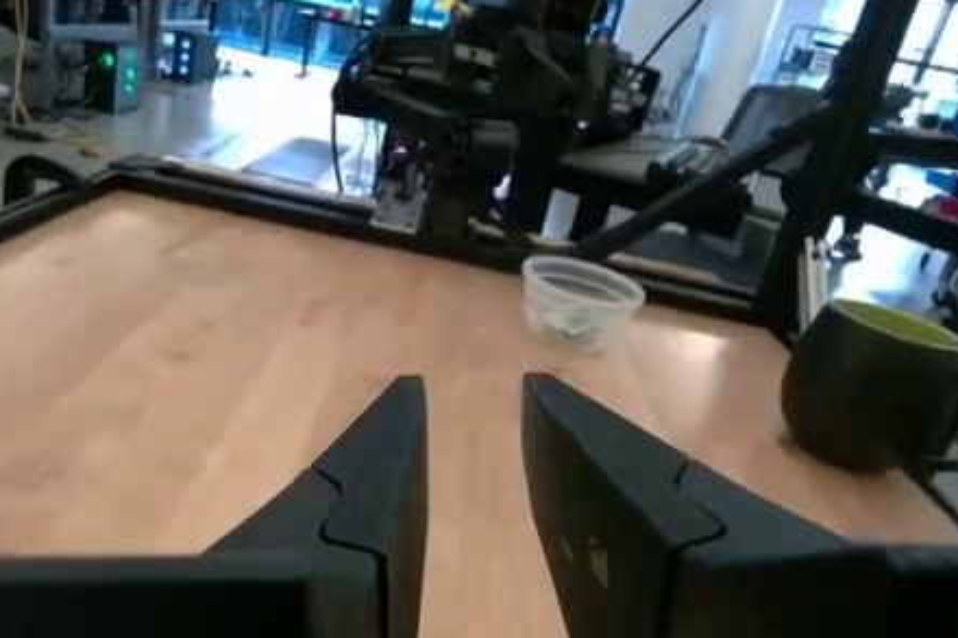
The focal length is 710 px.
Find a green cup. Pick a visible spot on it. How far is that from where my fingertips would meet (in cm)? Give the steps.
Where the fingertips would meet: at (469, 396), depth ~ 11.0 cm
Green cup: at (880, 386), depth ~ 46.1 cm
Forward = object depth - fingertip depth = 46.1 - 11.0 = 35.1 cm
Right of the fingertips ~ 30.4 cm
Down from the fingertips ~ 5.6 cm
Straight-line distance = sqrt(forward**2 + right**2 + down**2) = sqrt(35.1**2 + 30.4**2 + 5.6**2) = 46.8 cm
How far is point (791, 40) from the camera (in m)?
4.741
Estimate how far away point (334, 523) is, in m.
0.062
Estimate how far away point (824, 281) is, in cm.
67.6
